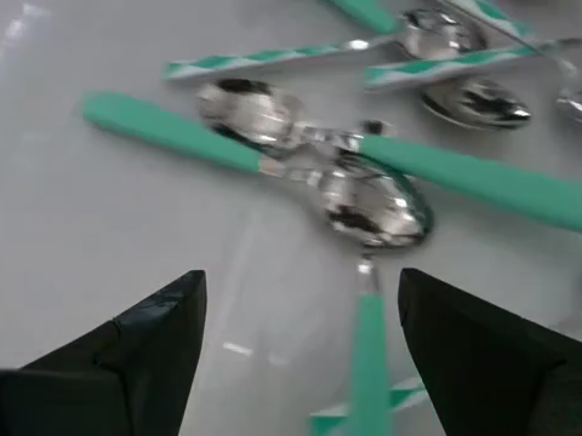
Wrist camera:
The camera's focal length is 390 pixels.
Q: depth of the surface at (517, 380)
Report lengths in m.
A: 0.064 m.
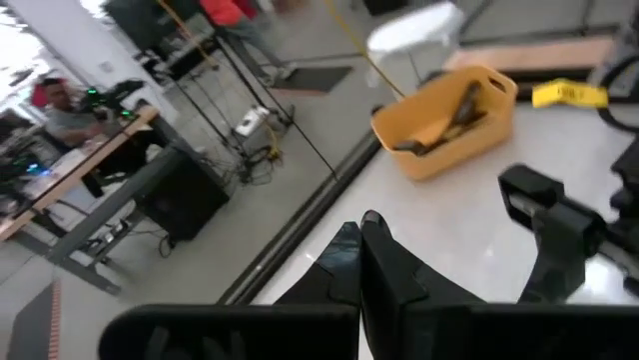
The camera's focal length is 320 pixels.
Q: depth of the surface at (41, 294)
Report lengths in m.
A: 3.035 m.
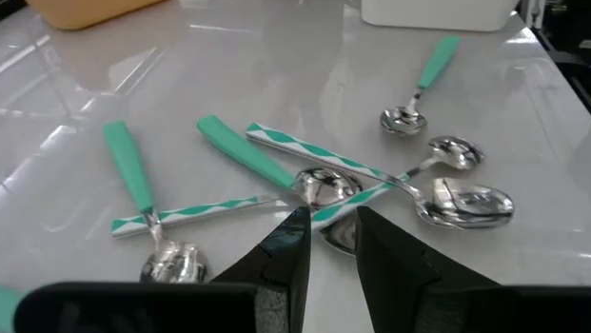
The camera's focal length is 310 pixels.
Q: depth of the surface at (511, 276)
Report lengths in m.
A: 0.185 m.
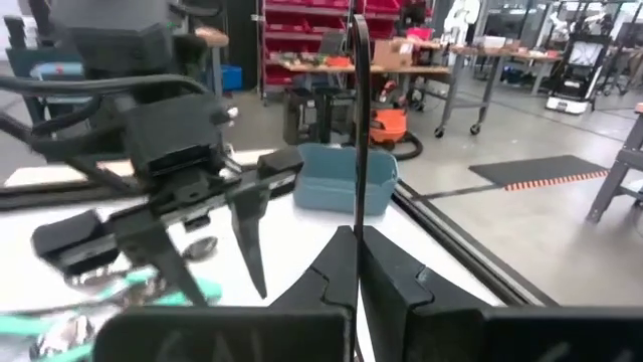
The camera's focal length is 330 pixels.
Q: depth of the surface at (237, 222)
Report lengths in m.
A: 0.237 m.
